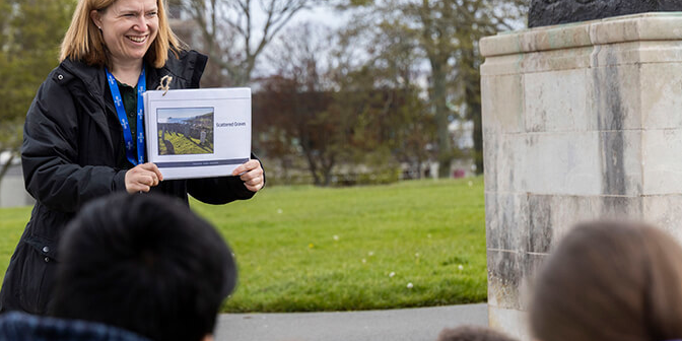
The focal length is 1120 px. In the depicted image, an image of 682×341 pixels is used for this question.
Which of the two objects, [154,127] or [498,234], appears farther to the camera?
[498,234]

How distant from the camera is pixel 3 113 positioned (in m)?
43.0

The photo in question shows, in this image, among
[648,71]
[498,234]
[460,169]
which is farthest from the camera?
[460,169]

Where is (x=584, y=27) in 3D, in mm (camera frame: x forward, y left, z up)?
(5468, -1176, 690)

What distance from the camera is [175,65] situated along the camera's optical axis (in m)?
4.18

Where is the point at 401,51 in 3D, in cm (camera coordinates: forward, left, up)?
(3290, -177, 349)

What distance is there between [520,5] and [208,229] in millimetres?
28880

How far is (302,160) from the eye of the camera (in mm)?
46623

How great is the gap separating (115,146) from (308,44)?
45.5 meters

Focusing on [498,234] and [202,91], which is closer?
[202,91]

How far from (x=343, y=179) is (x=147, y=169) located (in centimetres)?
3588

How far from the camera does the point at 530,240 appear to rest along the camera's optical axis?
232 inches

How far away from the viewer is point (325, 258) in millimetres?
11809

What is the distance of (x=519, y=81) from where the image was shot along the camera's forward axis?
5.96 meters

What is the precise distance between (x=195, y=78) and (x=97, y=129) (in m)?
0.47

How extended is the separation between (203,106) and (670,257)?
2.44 m

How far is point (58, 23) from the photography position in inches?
1758

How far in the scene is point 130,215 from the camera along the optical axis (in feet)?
6.60

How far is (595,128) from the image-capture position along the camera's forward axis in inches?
215

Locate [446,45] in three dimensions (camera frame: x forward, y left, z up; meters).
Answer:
(31.56, -2.95, 3.52)

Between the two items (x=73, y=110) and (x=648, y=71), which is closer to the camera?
(x=73, y=110)

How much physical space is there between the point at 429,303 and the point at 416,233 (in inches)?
164

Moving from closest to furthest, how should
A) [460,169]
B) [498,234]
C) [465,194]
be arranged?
[498,234] < [465,194] < [460,169]
